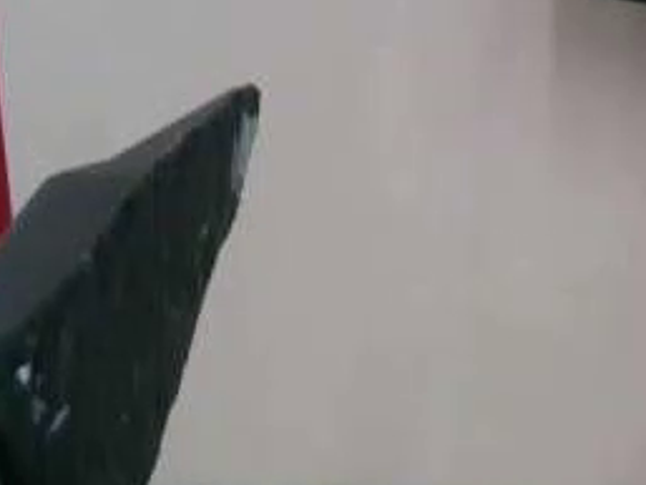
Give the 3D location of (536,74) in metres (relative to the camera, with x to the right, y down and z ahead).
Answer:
(0.150, -0.088, 0.555)

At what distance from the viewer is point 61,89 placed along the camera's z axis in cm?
61.6

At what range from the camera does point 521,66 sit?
0.555 meters

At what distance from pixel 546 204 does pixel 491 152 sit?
0.174 feet

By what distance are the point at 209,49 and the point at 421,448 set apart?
0.967 ft

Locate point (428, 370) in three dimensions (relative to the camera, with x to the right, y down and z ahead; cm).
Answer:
(8.6, 7.7, 65.7)

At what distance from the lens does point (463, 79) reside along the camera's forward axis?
22.24 inches

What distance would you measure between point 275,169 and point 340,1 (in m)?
0.109

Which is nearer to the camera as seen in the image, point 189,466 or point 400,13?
point 400,13

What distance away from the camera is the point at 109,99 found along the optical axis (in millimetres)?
613

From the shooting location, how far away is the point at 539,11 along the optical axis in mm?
539

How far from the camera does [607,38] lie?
1.765ft

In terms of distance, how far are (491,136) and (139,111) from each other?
250 millimetres

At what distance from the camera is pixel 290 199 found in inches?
24.42

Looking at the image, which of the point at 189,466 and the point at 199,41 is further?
the point at 189,466

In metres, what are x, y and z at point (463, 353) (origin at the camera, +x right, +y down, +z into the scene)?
(0.113, 0.066, 0.647)

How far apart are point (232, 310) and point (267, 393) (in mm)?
62

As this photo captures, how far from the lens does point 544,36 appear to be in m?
0.544

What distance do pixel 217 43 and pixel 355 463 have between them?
0.931 feet

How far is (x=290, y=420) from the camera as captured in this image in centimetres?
69.1
